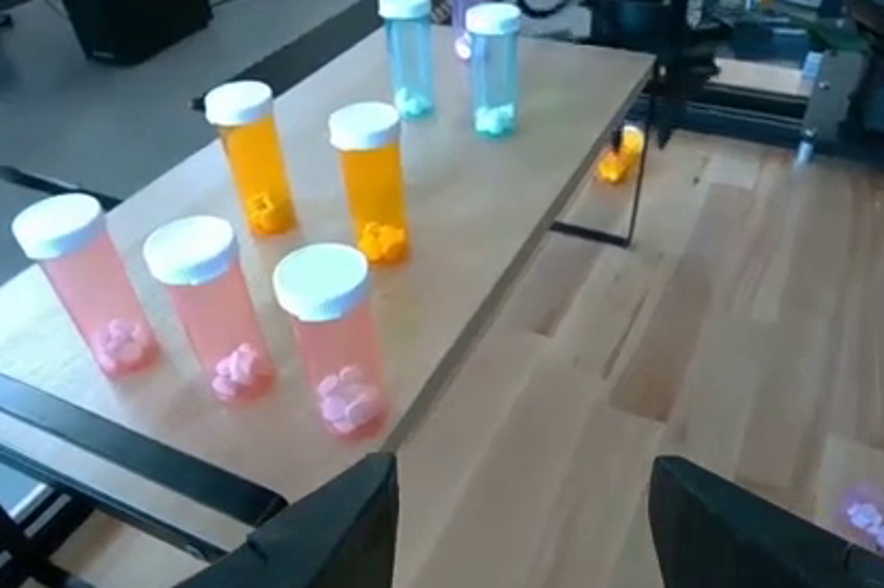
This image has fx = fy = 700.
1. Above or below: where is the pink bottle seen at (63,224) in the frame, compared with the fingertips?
In the frame, the pink bottle seen at (63,224) is above the fingertips.
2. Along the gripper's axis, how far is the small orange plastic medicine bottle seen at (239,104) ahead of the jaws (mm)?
198 millimeters ahead.
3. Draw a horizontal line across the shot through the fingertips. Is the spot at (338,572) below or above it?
In the shot, the spot at (338,572) is below the fingertips.
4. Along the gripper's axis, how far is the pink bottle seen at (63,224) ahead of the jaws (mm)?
121 millimeters ahead.
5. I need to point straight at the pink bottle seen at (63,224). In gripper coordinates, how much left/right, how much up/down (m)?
You'd move 0.139 meters left and 0.024 meters up.
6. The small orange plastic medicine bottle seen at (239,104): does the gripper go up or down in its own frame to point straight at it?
The gripper should go up.
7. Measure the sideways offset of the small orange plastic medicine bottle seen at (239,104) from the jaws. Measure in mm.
About 104 millimeters left.
